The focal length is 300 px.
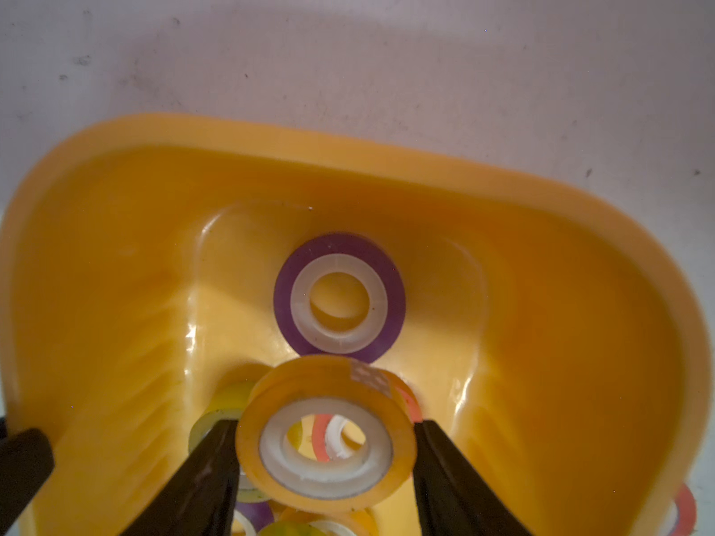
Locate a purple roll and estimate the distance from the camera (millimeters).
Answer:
(340, 297), 133 millimeters

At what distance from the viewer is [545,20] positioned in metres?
0.108

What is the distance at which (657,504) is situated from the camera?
9.2 cm

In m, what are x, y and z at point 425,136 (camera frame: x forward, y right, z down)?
(0.117, 0.025, -0.047)

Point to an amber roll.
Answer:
(325, 445)

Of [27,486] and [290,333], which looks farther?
[290,333]

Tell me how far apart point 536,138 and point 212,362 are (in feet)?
0.541

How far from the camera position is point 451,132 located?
11.7 cm

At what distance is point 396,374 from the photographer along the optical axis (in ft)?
0.462

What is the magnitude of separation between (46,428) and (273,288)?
8.6 centimetres

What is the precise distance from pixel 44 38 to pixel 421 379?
0.207 meters

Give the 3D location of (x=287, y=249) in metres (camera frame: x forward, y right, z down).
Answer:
(0.129, -0.031, -0.008)

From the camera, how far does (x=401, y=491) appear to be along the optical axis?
0.512ft

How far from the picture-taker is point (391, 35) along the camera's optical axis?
4.33 inches

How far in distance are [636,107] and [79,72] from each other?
21.2 centimetres

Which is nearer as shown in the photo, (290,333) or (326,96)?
(326,96)

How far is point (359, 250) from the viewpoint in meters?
0.127

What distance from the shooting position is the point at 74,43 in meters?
0.111
